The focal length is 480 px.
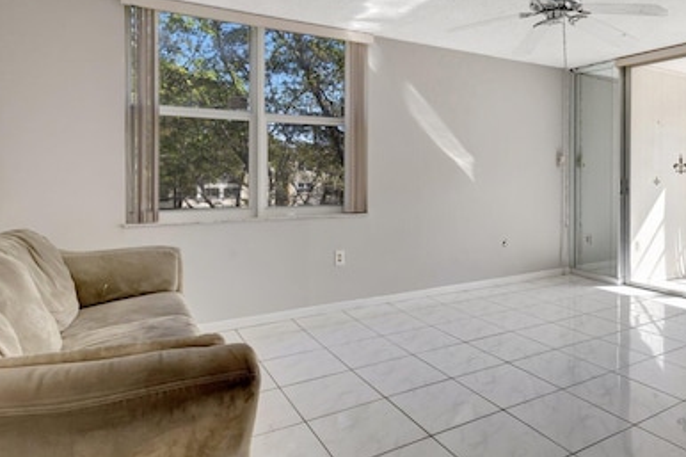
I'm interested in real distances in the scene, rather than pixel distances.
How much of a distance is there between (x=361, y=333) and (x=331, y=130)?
5.69 feet

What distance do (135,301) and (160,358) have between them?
68.5 inches

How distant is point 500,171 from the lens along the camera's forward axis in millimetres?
4907

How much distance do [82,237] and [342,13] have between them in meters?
2.38

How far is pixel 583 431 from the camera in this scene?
213 cm

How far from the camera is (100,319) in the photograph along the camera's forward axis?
262 cm

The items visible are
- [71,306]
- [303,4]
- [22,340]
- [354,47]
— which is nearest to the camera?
[22,340]

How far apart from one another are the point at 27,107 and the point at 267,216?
5.45 feet

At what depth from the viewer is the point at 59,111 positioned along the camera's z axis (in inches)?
135

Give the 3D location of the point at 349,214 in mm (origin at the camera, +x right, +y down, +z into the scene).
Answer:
(90, -140, 4261)

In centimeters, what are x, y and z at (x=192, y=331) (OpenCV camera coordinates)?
(-66, 46, 242)

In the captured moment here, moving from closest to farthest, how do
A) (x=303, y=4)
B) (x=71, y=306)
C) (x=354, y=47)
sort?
1. (x=71, y=306)
2. (x=303, y=4)
3. (x=354, y=47)

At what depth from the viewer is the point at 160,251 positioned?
125 inches

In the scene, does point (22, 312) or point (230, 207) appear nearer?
point (22, 312)

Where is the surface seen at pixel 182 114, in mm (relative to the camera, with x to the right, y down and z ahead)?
(-1146, -862, 3762)

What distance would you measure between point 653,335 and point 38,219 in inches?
168

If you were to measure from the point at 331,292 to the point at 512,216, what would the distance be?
85.7 inches

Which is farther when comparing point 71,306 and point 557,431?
point 71,306

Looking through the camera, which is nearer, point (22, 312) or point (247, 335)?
point (22, 312)

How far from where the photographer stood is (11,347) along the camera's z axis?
5.86ft

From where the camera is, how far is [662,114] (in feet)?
16.1

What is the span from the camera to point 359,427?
2.36 meters

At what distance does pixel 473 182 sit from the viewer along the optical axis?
478cm
